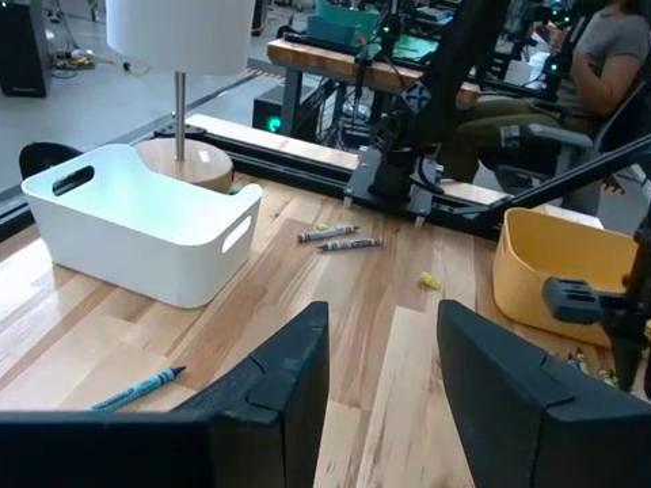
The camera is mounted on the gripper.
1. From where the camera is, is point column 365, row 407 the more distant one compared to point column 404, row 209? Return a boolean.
false
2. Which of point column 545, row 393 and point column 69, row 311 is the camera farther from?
point column 69, row 311
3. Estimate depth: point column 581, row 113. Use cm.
164.2 cm
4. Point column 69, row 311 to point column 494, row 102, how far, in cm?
168.8 cm
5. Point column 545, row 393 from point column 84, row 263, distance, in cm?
45.8 cm
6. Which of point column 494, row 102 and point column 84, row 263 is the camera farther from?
point column 494, row 102
